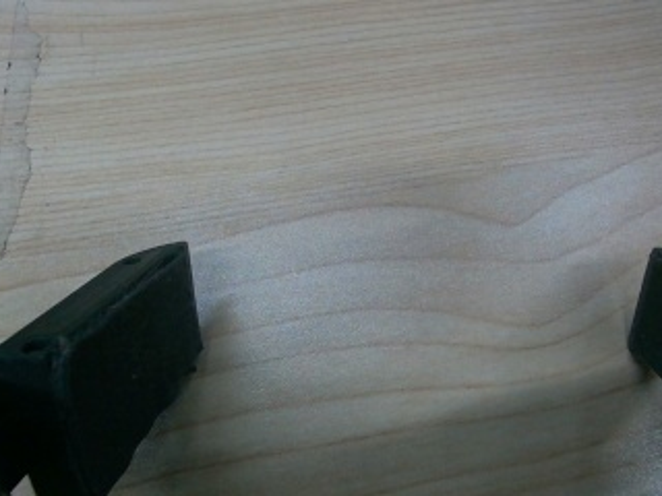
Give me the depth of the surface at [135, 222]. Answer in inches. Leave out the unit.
4.9
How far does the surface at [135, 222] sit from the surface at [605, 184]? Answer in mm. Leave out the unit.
130
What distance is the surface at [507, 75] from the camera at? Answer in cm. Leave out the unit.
13.6
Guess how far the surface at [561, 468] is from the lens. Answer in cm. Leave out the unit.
9.8
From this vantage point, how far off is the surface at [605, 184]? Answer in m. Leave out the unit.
0.121
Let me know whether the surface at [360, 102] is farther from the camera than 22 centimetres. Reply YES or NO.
NO
